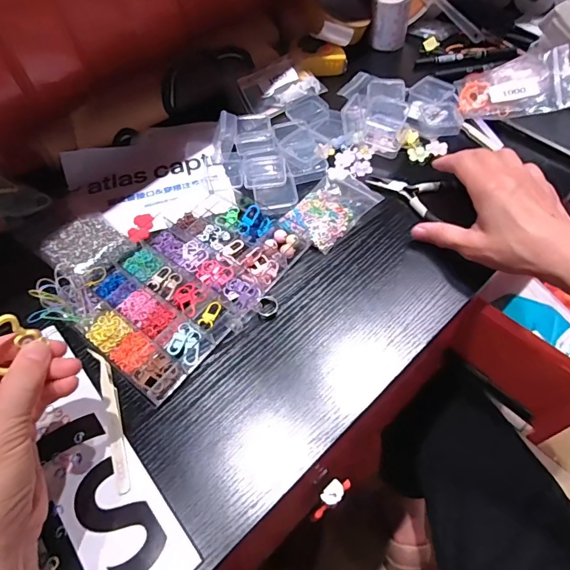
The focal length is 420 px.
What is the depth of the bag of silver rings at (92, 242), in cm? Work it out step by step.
Opposite edges: (54, 271), (112, 226)
True size parallel to the image plane ~ 7.4 cm
Size in the image = sqrt((112 - 54)**2 + (271 - 226)**2) = 73 px
Depth = focal length * true size / size in the image = 420 * 7.4 / 73 = 42.6 cm
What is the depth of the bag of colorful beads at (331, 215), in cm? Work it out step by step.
Opposite edges: (303, 238), (361, 181)
True size parallel to the image plane ~ 8.5 cm
Size in the image = sqrt((361 - 303)**2 + (238 - 181)**2) = 81 px
Depth = focal length * true size / size in the image = 420 * 8.5 / 81 = 44.1 cm
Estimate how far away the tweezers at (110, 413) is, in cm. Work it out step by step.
Opposite edges: (98, 353), (127, 493)
True size parallel to the image plane ~ 11.3 cm
Size in the image = sqrt((127 - 98)**2 + (493 - 353)**2) = 143 px
Depth = focal length * true size / size in the image = 420 * 11.3 / 143 = 33.2 cm
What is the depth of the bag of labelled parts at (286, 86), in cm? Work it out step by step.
Opposite edges: (245, 108), (312, 74)
True size parallel to the image plane ~ 9.8 cm
Size in the image = sqrt((312 - 245)**2 + (108 - 74)**2) = 75 px
Depth = focal length * true size / size in the image = 420 * 9.8 / 75 = 54.9 cm
